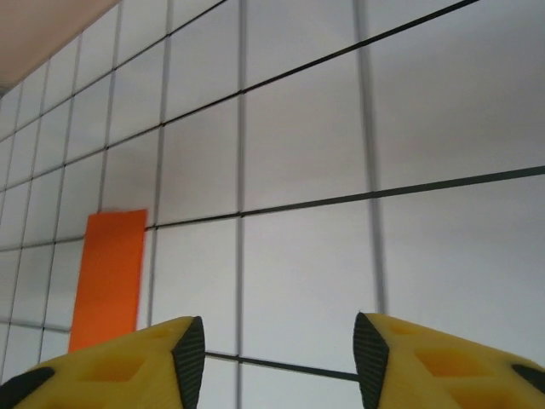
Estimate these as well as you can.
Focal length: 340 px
The surface at <278, 187> is less than 0.4 meters from camera, true? yes
Estimate the true distance between the surface at <527, 86> and the surface at <438, 62>. Use a full sentence. As the crow flies, the surface at <527, 86> to the surface at <438, 62> is 0.046 meters.
How much depth separates the surface at <321, 218> from the surface at <15, 290>? Use a full sentence. The surface at <15, 290> sits deeper in the scene than the surface at <321, 218>, by 0.243 meters.
Find the distance between the surface at <527, 86> and the camera. Use a full sentence. From the viewpoint of this photo, the surface at <527, 86> is 0.160 meters away.
I want to know how far the surface at <258, 274> is from the camera. Use a full sentence. The camera sees the surface at <258, 274> at a depth of 0.231 meters.
I need the actual distance from the surface at <283, 354> to the surface at <258, 274>, not the on-screen one. Use a full sentence. Going straight from the surface at <283, 354> to the surface at <258, 274> covers 0.053 meters.
Is the surface at <283, 354> out past 0.29 meters from the camera? no
Camera-to-surface at <438, 62> range? Use a full sentence. The surface at <438, 62> has a depth from the camera of 0.186 meters.
